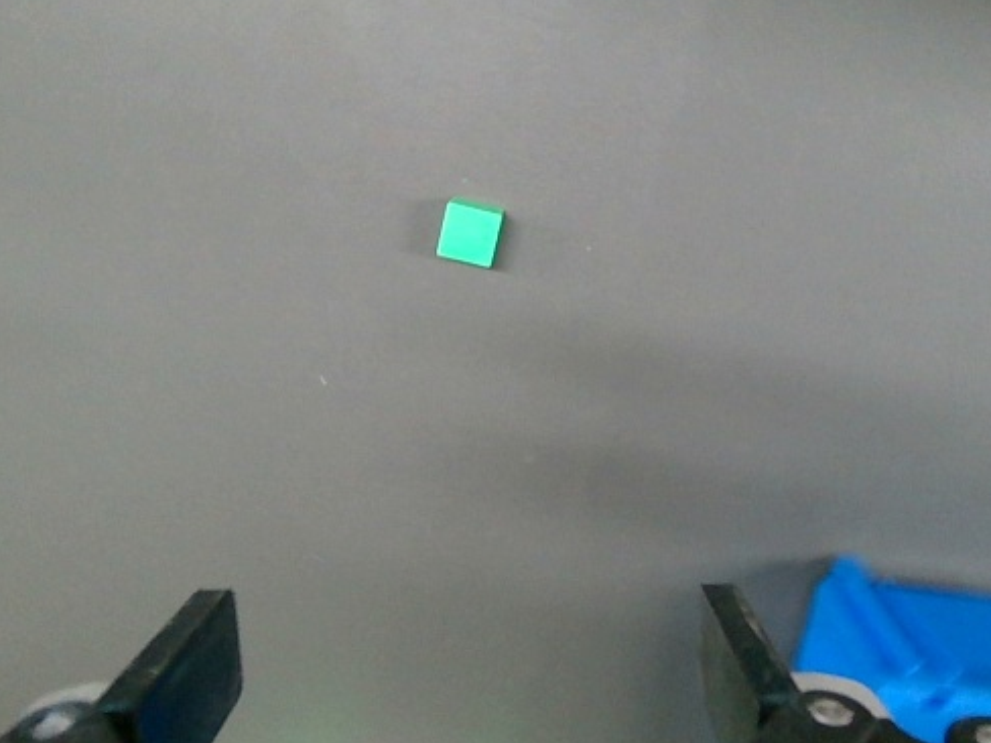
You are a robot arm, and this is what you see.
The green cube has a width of 38 millimeters.
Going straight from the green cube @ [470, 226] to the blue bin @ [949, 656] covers 409 millimeters.
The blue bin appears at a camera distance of 494 millimeters.
